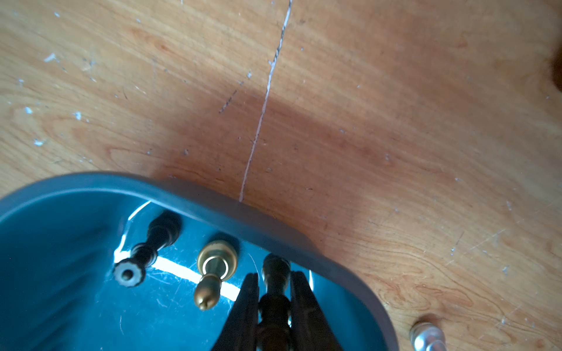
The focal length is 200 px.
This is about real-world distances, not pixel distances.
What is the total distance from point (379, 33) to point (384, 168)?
0.085 metres

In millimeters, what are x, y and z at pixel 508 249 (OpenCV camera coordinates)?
(185, 58, 156)

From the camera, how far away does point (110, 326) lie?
133 mm

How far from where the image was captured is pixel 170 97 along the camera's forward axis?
12.4cm

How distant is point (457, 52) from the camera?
5.35 inches

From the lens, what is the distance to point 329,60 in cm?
12.9

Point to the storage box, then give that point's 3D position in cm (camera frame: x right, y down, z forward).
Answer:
[212, 210], at (-2.1, 1.2, 6.6)

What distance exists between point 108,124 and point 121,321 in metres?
0.123

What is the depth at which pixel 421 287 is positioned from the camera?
153 mm

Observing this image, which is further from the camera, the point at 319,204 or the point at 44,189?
the point at 319,204

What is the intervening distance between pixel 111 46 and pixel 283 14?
106 millimetres

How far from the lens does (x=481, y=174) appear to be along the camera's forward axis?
0.147 metres

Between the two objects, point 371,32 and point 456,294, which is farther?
point 456,294

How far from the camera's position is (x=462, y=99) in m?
0.140

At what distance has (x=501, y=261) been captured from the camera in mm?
157

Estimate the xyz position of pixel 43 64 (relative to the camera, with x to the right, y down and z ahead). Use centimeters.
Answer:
(-13.7, -5.9, 11.6)

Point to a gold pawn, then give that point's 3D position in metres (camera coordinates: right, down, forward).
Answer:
(214, 273), at (-0.034, 0.054, 0.111)

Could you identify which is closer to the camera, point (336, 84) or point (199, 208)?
point (199, 208)

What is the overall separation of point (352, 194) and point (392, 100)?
0.217 feet
